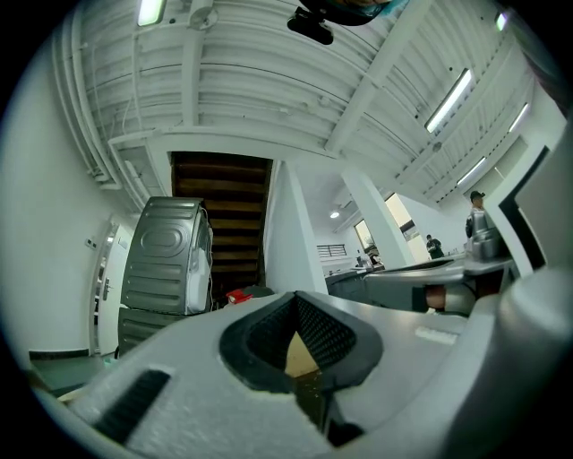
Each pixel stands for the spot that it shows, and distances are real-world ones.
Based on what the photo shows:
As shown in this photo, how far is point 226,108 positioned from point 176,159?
81.0 centimetres

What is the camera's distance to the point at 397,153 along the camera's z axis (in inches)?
69.48

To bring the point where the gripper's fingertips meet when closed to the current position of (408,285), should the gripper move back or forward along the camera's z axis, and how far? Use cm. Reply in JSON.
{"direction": "back", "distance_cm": 2.7}

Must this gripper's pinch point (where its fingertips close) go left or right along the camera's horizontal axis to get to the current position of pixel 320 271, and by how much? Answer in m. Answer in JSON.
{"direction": "right", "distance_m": 0.208}

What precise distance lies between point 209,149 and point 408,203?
6.761 metres

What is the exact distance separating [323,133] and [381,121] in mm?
836

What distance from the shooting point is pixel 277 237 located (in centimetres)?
172.4

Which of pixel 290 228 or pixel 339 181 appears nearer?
pixel 290 228

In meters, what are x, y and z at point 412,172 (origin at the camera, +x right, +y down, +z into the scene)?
(2.334, -1.060, 1.968)

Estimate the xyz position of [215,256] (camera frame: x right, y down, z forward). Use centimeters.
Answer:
(-116.0, 44.9, 191.2)

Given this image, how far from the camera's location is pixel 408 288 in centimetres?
8.2

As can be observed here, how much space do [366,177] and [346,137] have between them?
1.806 feet

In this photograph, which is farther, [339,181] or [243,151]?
[339,181]

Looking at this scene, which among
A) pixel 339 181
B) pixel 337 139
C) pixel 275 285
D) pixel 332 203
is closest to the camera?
pixel 337 139

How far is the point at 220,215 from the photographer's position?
174.5 cm

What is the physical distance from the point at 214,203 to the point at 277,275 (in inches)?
49.18

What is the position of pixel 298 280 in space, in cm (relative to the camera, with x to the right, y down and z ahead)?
(6.8, 43.6, 108.2)

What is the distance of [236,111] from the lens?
3.561ft

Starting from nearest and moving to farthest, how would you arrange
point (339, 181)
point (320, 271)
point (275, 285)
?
point (320, 271) < point (275, 285) < point (339, 181)

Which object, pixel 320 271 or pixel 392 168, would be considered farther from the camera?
pixel 392 168

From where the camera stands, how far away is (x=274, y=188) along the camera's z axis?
75.31 inches

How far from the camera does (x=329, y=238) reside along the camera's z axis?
7.194 m

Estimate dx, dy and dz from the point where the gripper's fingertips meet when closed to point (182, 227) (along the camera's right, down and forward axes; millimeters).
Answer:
(-748, -57, 673)

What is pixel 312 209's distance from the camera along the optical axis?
18.968ft

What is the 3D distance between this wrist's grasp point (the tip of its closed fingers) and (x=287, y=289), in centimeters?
131.6

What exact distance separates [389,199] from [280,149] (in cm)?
657.1

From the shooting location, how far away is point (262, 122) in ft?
4.082
